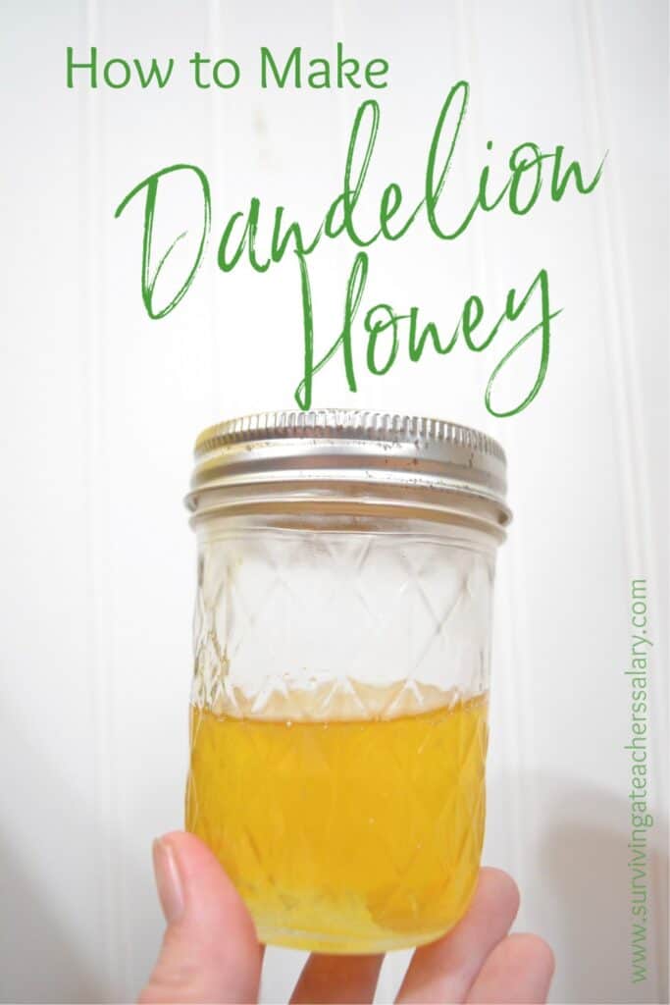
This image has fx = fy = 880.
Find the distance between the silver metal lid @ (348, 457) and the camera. About 0.196 m.
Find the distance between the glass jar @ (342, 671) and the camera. About 0.204 m.
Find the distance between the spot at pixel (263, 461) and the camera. About 0.200 m.
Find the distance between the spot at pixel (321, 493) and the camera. About 0.198 m.
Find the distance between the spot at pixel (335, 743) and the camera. About 0.197 m.
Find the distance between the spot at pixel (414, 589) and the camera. About 0.211 m.
